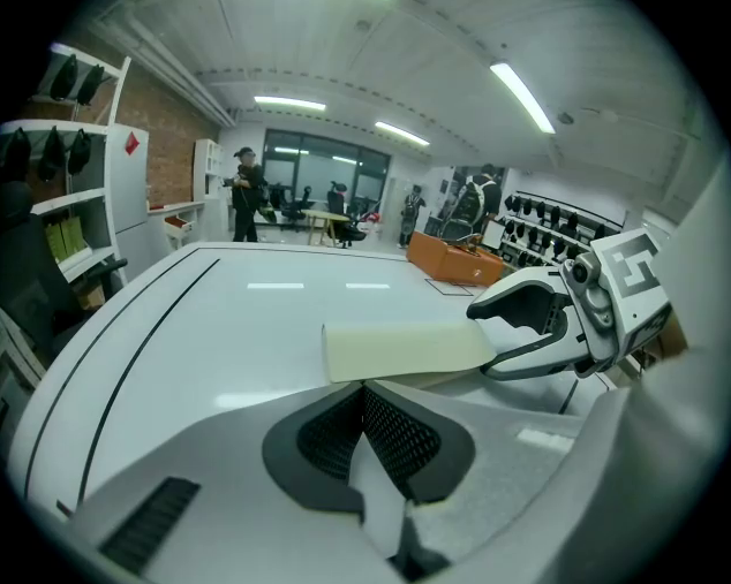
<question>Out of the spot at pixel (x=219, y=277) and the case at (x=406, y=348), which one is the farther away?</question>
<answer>That's the spot at pixel (x=219, y=277).</answer>
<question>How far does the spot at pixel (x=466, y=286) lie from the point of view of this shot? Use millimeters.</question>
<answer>The camera is 395 mm from the spot at pixel (x=466, y=286).</answer>
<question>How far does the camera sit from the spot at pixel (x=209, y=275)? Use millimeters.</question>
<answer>About 208 mm from the camera.</answer>
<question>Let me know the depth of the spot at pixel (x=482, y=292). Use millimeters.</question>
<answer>Close to 389 mm.</answer>
